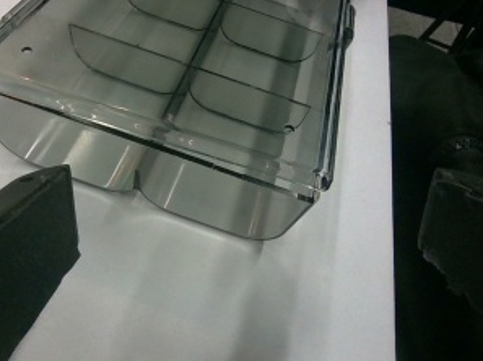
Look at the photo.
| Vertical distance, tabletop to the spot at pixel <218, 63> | 0 cm |
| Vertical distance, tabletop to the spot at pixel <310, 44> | 2 cm |
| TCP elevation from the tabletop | 4 cm |
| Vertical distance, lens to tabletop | 14 cm |
